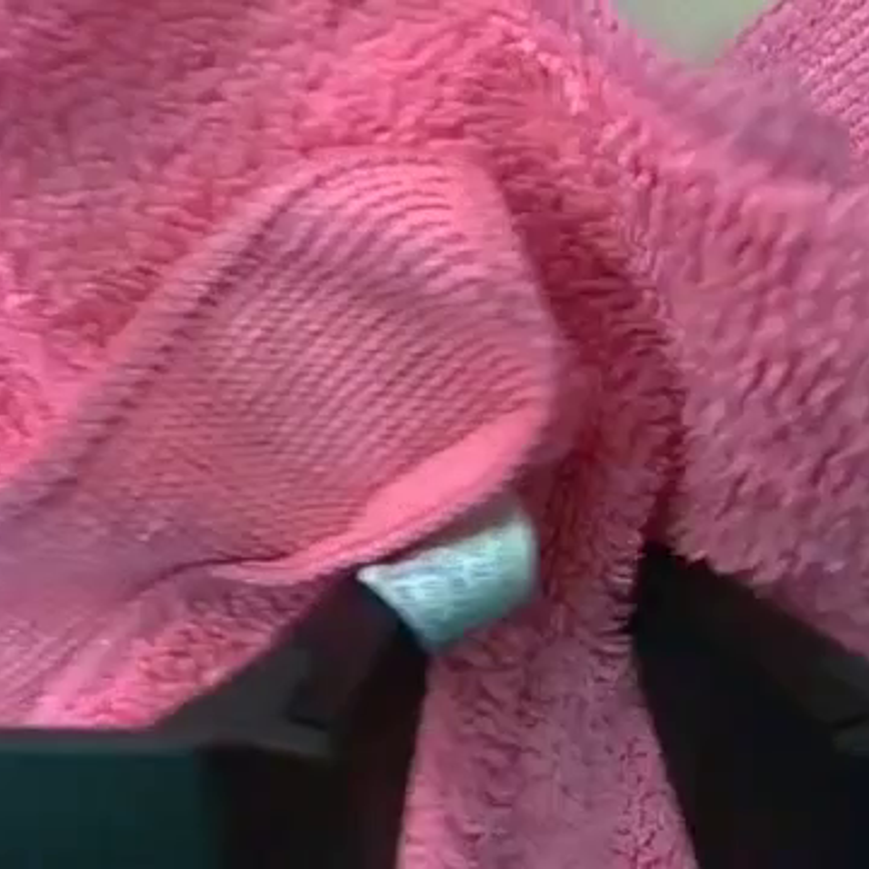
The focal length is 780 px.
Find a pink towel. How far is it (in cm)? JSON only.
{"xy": [537, 703], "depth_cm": 11.1}
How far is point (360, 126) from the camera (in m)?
0.094
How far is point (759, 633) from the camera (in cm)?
7.6
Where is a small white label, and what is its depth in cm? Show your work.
Pixel: (452, 580)
Opposite edges: (439, 540), (483, 626)
Apparent size = √((483 − 439)² + (626 − 540)²) = 97 px
Actual size ≈ 1.2 cm
Distance = focal length × actual size / apparent size = 780 × 1.2 / 97 = 9.6 cm
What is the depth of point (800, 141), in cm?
8.8
